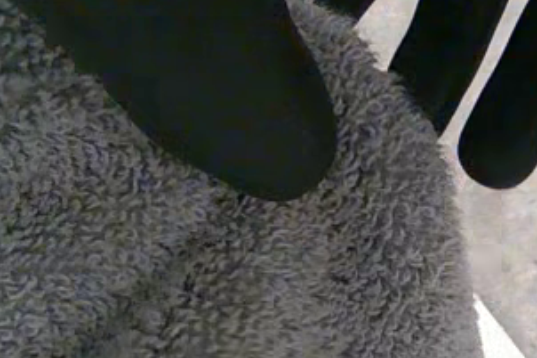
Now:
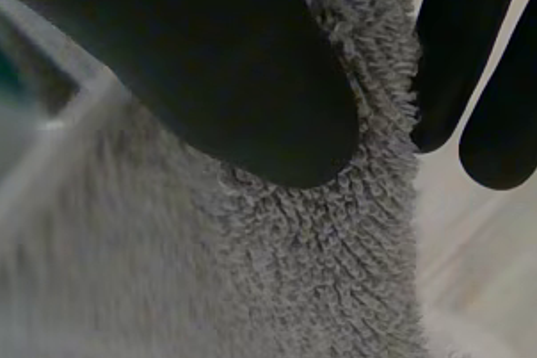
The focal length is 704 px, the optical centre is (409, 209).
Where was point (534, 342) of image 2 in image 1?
out of view
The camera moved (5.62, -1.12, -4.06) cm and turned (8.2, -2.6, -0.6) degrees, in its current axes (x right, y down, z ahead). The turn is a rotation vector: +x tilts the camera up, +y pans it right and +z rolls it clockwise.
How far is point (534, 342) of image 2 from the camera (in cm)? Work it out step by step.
Match in image 1: out of view, so can't triangulate
Depth ≈ 56.7 cm
